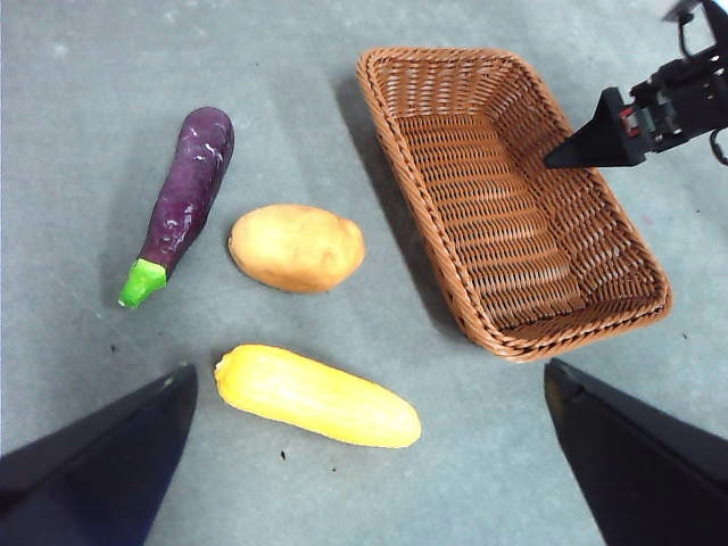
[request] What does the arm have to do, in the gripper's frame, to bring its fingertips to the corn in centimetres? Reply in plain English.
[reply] That's 3.3 centimetres to the left, 10.5 centimetres down and 14.9 centimetres forward.
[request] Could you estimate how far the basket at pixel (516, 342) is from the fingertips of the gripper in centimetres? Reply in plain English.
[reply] About 23.3 centimetres straight-line.
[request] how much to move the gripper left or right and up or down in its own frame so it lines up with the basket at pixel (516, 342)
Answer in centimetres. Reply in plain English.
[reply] To line the gripper up with the basket at pixel (516, 342) in its own frame, it should move 9.6 centimetres to the right and 9.2 centimetres down.
